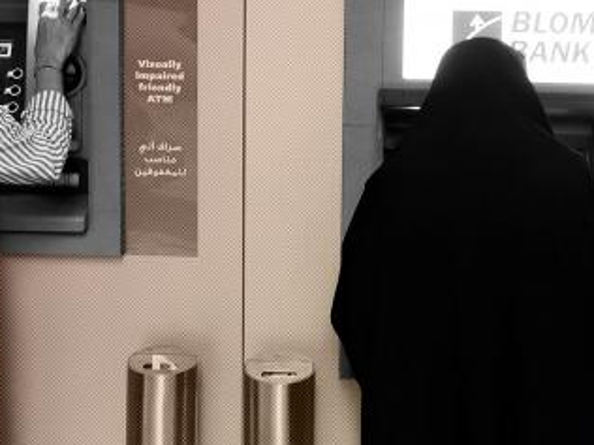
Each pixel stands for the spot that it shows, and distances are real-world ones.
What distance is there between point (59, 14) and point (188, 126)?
33 centimetres

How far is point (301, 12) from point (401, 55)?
206mm

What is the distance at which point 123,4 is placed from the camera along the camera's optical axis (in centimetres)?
271

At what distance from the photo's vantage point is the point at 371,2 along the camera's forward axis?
8.87ft

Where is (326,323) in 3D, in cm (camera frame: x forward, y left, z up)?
(282, -6, -20)

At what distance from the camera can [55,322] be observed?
9.29 ft

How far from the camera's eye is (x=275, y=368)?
2715 mm

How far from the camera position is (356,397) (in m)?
2.84

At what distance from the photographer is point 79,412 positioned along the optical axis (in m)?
2.86

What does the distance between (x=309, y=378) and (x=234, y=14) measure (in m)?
0.71

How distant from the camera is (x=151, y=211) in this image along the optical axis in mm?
2779

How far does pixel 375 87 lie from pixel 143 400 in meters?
0.73

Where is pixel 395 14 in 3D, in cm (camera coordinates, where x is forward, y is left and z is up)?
(271, -18, 39)

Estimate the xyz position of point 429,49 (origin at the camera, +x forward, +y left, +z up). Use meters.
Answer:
(2.70, -0.25, 0.32)

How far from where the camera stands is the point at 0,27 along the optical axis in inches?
106

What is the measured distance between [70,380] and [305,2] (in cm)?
88

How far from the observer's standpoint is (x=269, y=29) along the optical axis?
273 cm
